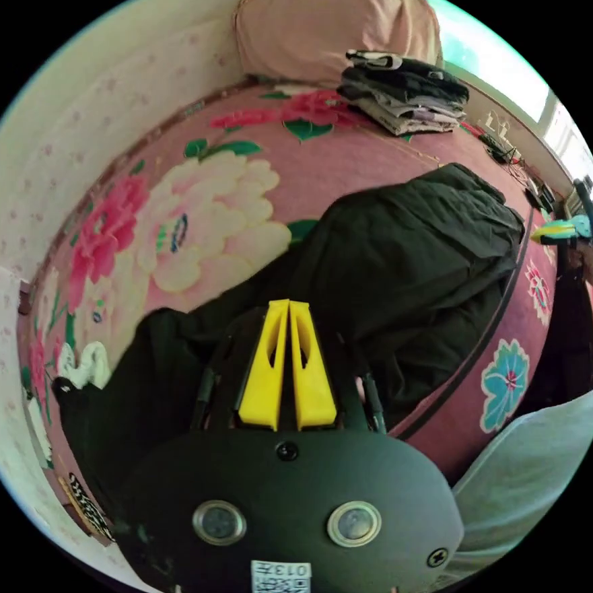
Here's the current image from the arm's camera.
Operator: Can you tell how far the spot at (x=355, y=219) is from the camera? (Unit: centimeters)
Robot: about 22.8 centimeters
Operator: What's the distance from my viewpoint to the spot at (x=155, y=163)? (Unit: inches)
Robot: about 20.6 inches
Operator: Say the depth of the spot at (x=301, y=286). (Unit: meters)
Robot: about 0.216 meters
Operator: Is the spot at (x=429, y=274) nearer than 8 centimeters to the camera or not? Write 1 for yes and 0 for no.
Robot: 0
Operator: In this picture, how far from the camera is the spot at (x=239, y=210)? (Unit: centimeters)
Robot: about 35.3 centimeters
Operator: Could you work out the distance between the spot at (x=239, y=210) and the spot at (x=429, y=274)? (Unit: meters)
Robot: about 0.349 meters
